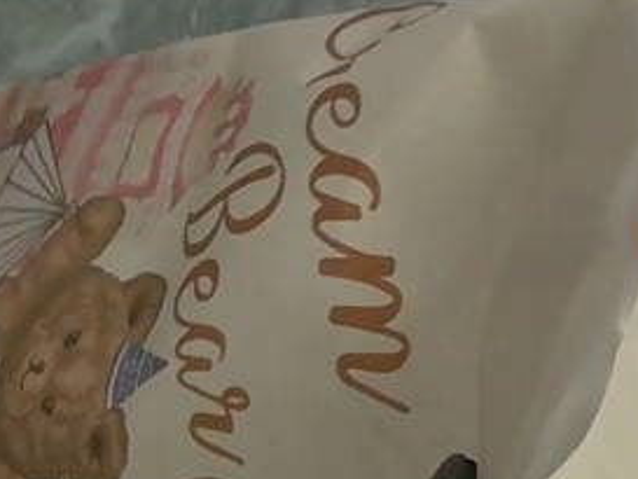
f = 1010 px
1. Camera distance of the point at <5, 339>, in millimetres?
~228 mm.
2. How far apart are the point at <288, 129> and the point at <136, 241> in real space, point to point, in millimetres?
~40 mm.
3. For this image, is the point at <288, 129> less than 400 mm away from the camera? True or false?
True.
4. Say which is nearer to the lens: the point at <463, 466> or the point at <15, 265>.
The point at <463, 466>.
